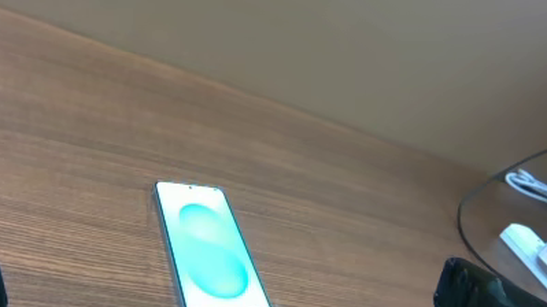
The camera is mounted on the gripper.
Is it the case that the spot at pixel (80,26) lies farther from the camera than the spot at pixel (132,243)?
Yep.
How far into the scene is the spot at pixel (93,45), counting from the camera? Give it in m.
0.543 m.
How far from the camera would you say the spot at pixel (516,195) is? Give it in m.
0.880 m.
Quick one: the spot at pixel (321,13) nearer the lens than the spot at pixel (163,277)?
Nope.
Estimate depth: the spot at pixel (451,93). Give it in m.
0.762 m.
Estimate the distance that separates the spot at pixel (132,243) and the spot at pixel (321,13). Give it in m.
0.432 m.
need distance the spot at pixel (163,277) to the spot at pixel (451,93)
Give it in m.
0.609 m.
